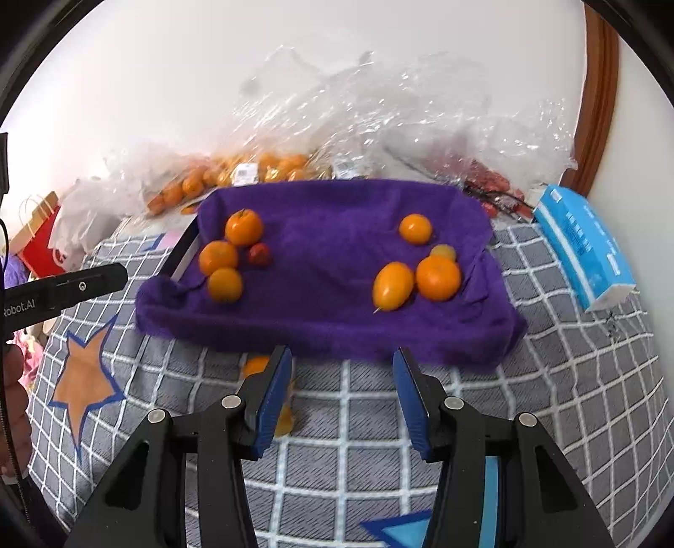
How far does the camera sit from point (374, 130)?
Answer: Maybe 28.1 cm.
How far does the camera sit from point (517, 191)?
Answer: Maybe 30.3 cm.
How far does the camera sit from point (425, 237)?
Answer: Maybe 25.2 cm.
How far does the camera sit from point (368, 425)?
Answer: Maybe 16.4 cm.
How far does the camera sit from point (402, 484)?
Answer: Maybe 13.4 cm.
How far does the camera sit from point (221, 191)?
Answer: Maybe 31.6 cm.
